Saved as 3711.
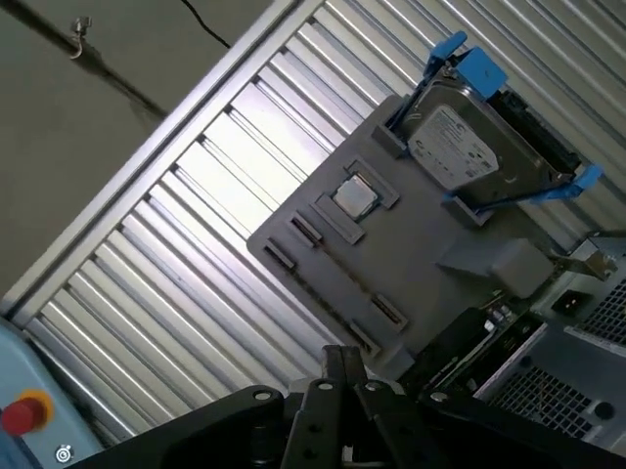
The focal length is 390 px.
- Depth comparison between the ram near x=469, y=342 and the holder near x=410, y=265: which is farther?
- It would be the holder.
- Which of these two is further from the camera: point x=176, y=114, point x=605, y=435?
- Point x=176, y=114 is further away.
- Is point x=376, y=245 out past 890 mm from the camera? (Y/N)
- N
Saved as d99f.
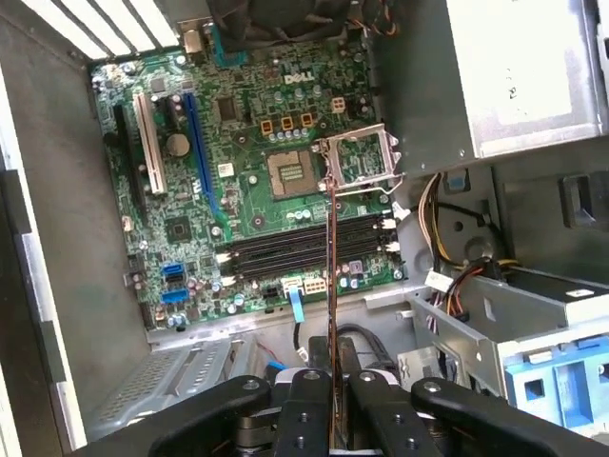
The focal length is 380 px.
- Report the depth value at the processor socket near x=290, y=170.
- About 342 mm.
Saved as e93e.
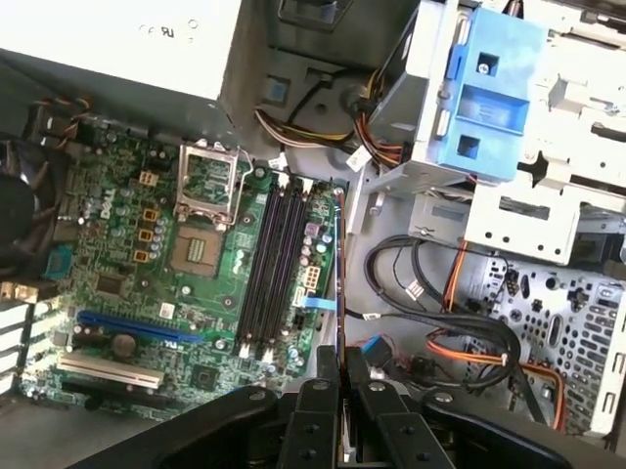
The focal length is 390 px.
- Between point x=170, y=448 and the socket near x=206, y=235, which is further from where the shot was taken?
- the socket near x=206, y=235
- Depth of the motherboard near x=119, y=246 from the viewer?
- Around 337 mm.
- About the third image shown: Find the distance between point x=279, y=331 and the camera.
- Maybe 347 mm.
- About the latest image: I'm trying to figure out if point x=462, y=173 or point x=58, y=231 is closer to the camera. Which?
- Point x=462, y=173 is closer.
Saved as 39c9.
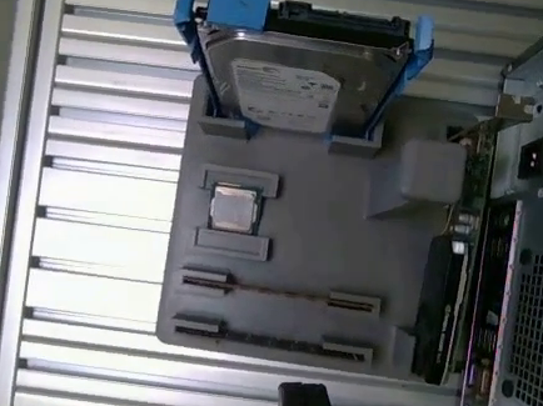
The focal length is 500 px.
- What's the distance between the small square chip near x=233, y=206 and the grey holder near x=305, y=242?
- Just about 59 mm.
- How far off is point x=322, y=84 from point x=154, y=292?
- Somewhere around 200 mm.
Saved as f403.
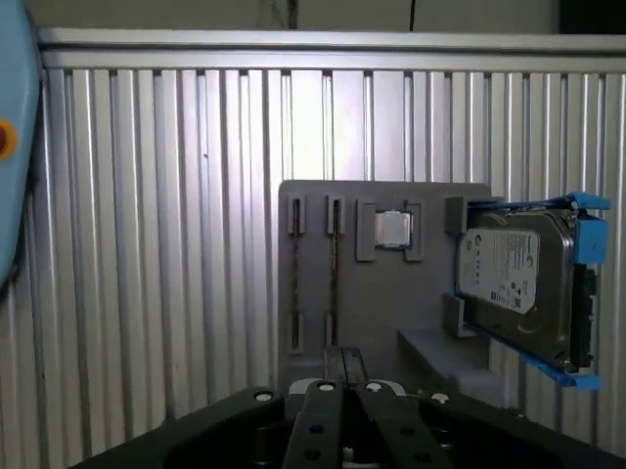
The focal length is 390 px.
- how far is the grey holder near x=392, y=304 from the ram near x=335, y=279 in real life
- Around 61 mm.
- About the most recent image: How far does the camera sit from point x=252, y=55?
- Around 354 mm.
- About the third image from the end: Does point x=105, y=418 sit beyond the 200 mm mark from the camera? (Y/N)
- Y
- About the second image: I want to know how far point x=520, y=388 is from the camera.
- Depth: 203 mm.
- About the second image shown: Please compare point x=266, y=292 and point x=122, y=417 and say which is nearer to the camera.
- It looks like point x=122, y=417 is nearer.
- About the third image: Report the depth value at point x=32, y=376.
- It's 336 mm away.
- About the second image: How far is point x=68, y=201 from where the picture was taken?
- Estimated at 266 mm.
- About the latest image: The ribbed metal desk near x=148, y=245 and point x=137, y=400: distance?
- ~150 mm
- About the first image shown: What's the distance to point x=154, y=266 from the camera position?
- Somewhere near 375 mm.
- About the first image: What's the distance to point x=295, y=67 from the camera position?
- The camera is 372 mm from point x=295, y=67.
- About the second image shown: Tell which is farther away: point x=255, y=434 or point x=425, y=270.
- I'd go with point x=425, y=270.
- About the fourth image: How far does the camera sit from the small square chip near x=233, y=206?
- 359 mm from the camera.
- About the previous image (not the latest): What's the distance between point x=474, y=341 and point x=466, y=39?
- Estimated: 227 mm.
